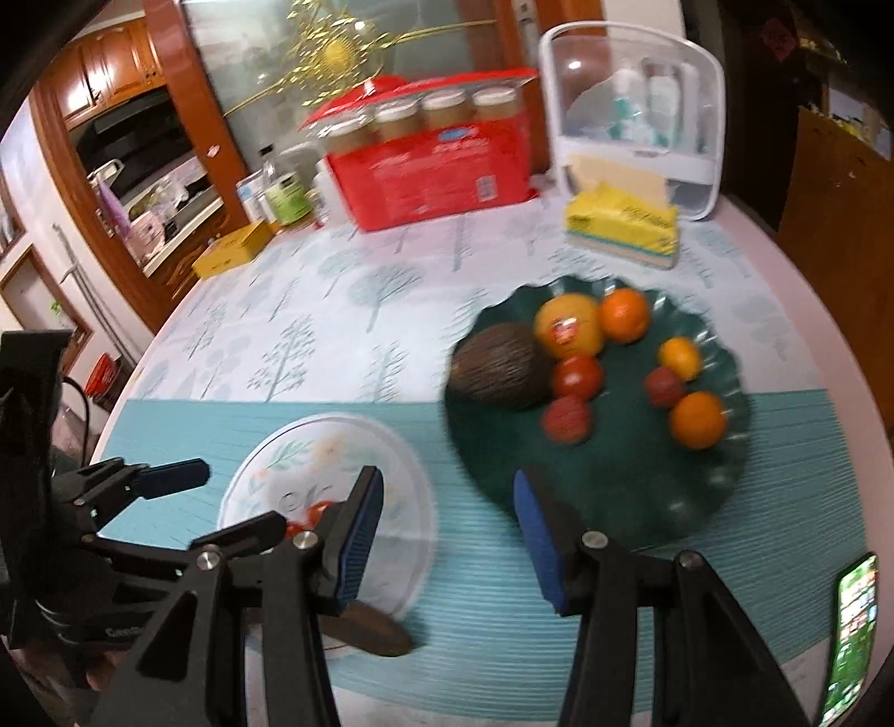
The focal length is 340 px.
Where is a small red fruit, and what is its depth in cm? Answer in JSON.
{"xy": [566, 423], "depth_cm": 20.5}
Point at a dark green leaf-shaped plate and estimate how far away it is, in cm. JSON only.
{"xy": [635, 485], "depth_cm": 19.1}
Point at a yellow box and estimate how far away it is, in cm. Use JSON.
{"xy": [240, 246], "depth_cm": 53.7}
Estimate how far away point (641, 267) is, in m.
0.32
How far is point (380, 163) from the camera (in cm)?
38.6
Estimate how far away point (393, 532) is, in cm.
21.3
